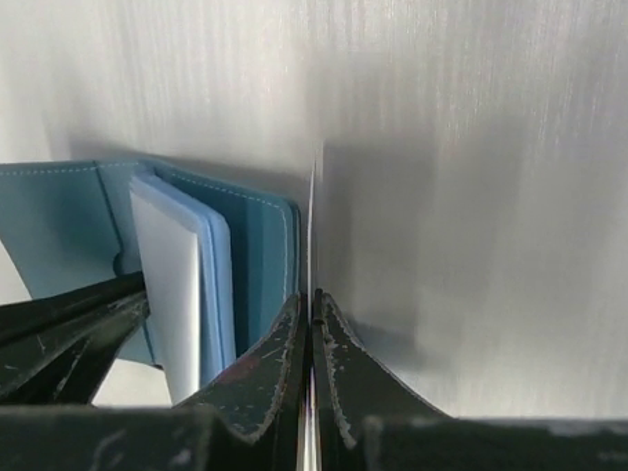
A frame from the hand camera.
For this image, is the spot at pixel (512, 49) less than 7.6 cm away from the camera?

No

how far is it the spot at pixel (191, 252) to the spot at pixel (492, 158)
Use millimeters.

Around 89 mm.

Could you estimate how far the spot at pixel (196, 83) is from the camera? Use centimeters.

Approximately 17.9 cm.

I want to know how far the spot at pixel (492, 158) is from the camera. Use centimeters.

Its depth is about 13.2 cm.

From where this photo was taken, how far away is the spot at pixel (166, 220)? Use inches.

Looks like 6.7 in.

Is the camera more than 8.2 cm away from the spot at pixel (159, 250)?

Yes

